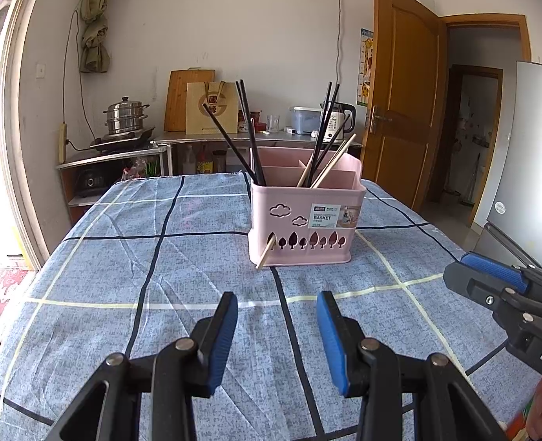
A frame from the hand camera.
The spot at (142, 106) is at a depth of 117.6 cm.
The distance separating the spot at (288, 409) and the spot at (81, 313) is roughly 24.6 cm.
Of the spot at (81, 313) and the spot at (288, 409), the shallower in depth is the spot at (288, 409).
